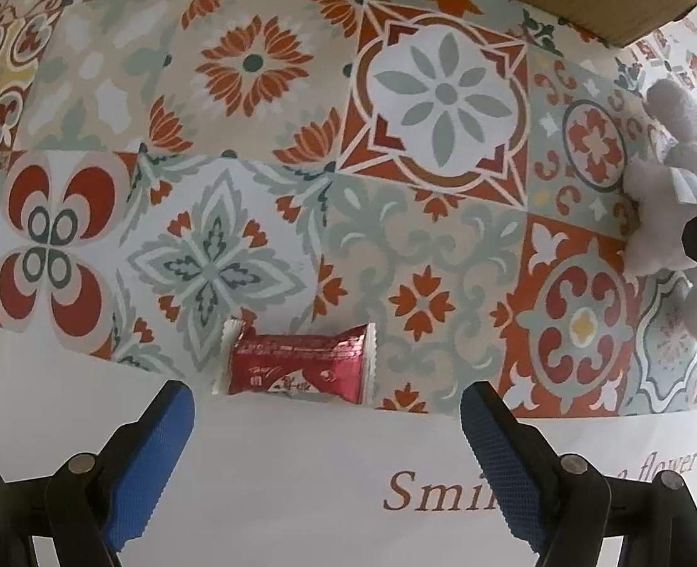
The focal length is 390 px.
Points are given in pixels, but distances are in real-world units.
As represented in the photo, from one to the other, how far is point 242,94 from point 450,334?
0.144 meters

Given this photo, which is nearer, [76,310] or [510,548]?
[76,310]

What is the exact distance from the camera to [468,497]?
0.567 ft

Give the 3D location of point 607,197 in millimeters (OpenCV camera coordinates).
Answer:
(143, -47, 172)

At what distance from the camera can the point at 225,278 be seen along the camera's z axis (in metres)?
0.159

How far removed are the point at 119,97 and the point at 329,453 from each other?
20.1cm

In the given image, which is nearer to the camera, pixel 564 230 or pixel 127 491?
pixel 127 491

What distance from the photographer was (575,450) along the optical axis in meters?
0.178

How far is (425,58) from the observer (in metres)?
0.161

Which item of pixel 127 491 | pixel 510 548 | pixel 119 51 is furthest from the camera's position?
pixel 510 548

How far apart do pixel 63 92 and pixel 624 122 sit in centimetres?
32.1

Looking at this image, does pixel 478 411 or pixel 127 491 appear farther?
pixel 478 411

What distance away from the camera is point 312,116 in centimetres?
15.8

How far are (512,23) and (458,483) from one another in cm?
24.8

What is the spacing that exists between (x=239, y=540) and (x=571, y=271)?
221mm

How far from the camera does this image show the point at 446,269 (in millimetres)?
166

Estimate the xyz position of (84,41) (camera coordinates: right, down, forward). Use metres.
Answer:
(-0.145, -0.137, 0.146)

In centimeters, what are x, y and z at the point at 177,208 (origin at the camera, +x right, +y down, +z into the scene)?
(-7.5, -3.3, 15.5)

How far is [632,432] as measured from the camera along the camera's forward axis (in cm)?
18.2

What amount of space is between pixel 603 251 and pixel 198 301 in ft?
0.670

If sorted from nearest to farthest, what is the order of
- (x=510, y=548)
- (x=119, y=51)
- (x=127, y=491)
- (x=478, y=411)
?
(x=127, y=491)
(x=478, y=411)
(x=119, y=51)
(x=510, y=548)

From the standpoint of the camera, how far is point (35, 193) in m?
0.148

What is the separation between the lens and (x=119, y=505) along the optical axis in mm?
58
